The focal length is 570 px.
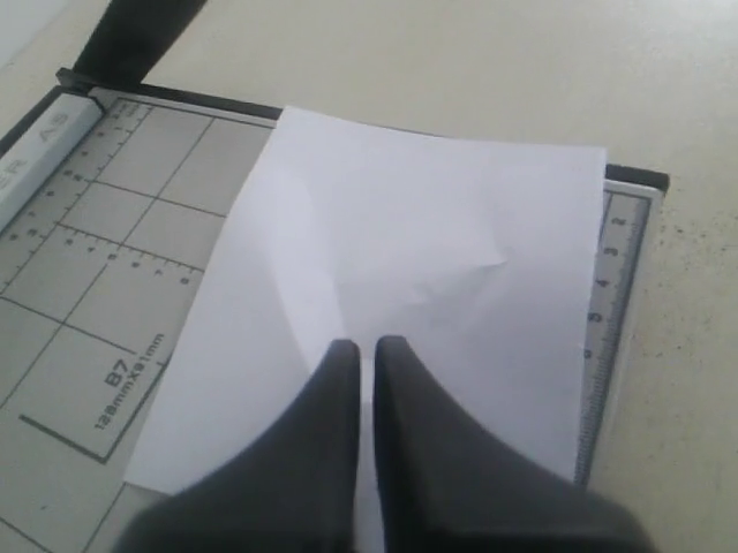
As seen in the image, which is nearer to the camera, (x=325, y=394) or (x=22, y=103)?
(x=325, y=394)

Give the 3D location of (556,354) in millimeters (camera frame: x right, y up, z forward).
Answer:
(47, -26, 141)

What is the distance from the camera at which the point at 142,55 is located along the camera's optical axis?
22.0 centimetres

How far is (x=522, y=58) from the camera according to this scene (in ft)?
0.83

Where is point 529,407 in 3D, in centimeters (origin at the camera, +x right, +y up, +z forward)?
(3.9, -3.7, 13.6)

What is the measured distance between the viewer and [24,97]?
319mm

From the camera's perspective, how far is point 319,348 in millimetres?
156

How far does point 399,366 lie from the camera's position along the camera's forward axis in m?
0.10

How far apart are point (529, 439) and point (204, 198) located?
129 millimetres

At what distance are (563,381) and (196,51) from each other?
262mm

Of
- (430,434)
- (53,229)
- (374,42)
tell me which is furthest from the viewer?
(374,42)

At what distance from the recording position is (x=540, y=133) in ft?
0.74

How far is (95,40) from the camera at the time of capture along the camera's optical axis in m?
0.23

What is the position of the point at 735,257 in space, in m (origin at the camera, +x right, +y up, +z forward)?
(0.117, -0.002, 0.182)

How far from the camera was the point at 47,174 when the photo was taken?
220 mm

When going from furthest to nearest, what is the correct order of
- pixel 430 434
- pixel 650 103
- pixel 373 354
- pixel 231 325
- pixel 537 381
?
pixel 650 103
pixel 231 325
pixel 537 381
pixel 373 354
pixel 430 434

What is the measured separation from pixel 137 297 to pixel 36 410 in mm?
41

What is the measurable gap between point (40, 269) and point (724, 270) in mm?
222

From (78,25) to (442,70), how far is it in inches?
9.27

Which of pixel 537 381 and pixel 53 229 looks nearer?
pixel 537 381

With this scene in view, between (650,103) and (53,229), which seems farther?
(650,103)

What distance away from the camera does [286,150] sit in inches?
7.82

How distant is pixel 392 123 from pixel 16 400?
170mm
